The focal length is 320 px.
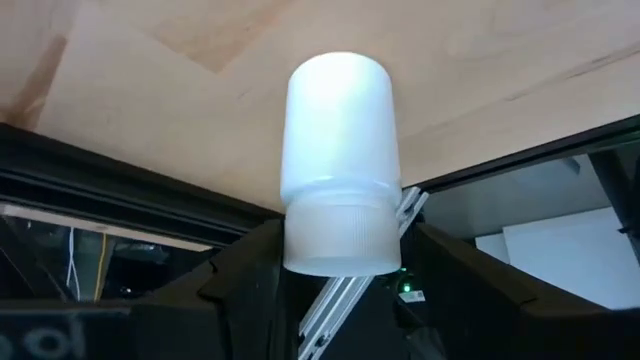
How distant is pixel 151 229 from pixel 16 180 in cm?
9.0

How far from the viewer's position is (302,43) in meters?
0.117

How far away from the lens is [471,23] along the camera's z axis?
0.358ft

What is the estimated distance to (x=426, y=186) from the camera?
9.02 inches

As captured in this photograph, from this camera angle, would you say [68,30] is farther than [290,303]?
No

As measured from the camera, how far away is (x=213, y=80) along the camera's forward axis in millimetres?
135

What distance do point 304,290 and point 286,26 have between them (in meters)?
0.199

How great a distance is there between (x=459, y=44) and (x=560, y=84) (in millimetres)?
55

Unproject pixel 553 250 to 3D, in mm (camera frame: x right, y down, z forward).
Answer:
(1253, 367, 1738)

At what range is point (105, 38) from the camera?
11.5cm

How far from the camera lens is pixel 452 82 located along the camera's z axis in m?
0.136

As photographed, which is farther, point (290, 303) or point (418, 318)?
point (418, 318)

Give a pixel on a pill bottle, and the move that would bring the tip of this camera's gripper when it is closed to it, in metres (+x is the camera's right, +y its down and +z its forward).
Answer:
(340, 164), offset (-0.005, -0.025, -0.012)

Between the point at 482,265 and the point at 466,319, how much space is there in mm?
13

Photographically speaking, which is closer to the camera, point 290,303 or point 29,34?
point 29,34

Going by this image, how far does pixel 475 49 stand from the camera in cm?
12.0

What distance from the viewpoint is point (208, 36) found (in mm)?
114

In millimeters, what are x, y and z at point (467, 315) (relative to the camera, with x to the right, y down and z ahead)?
(33, 30, 73)
